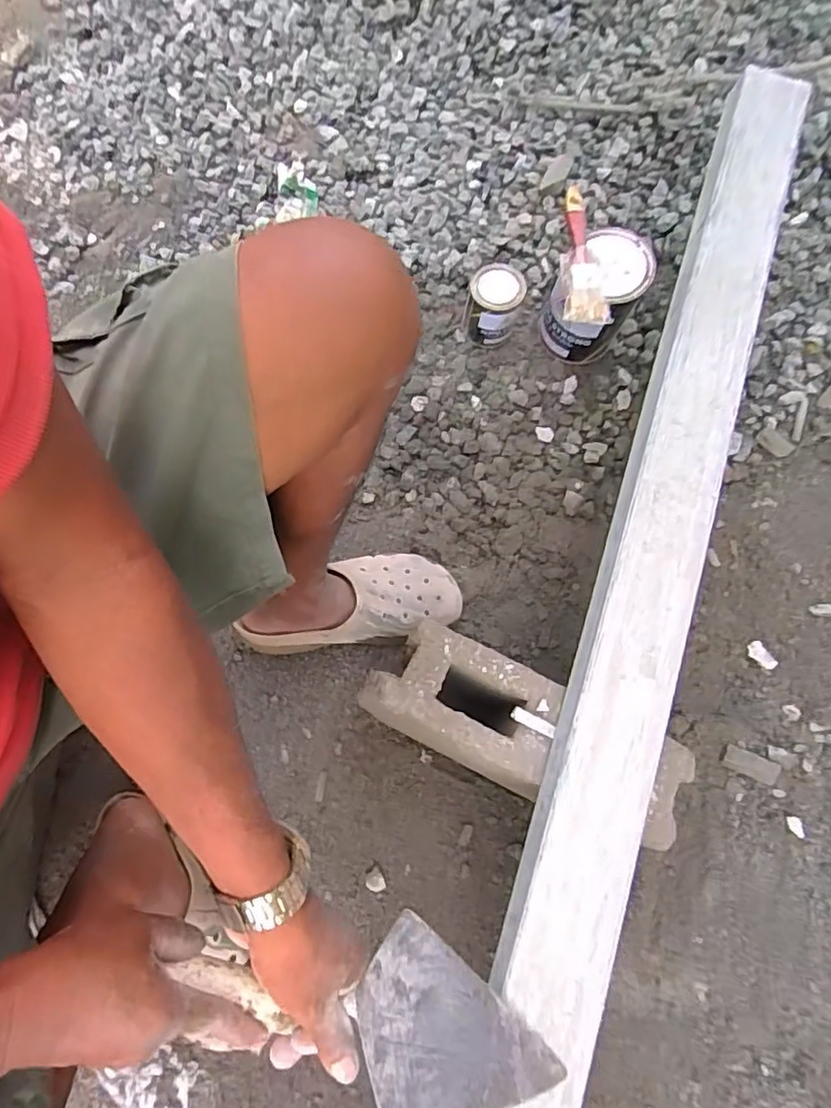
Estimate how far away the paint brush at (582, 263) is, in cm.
72.3
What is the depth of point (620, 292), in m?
0.734
